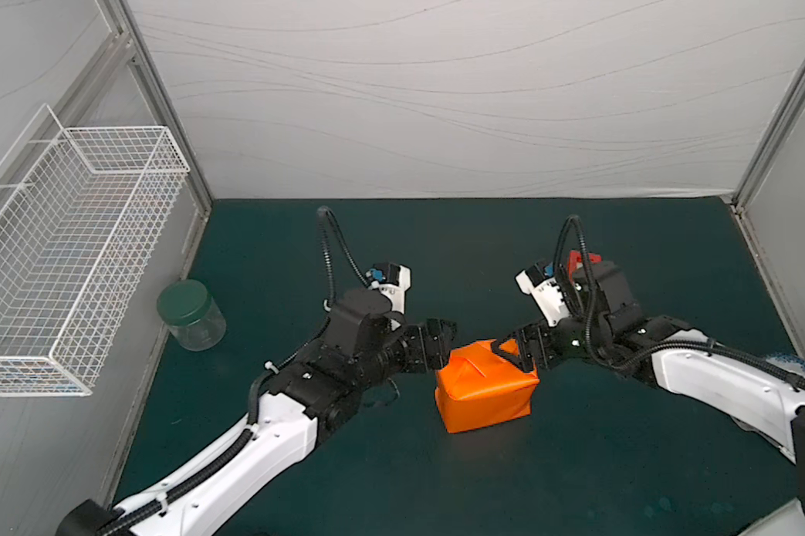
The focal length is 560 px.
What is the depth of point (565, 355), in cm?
77.6
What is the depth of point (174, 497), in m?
0.45
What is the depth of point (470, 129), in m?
1.14
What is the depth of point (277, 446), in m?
0.53
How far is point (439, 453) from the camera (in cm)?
90.3
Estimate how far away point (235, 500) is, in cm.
49.0
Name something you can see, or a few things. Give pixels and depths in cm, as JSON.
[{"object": "green lidded glass jar", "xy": [197, 321], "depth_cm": 94.0}, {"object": "blue white ceramic bowl", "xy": [789, 362], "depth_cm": 93.9}, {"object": "white wire basket", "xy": [31, 287], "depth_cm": 70.0}]
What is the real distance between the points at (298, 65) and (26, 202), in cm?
49.4
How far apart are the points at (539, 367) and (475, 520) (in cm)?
26.9
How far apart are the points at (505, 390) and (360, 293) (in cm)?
28.7
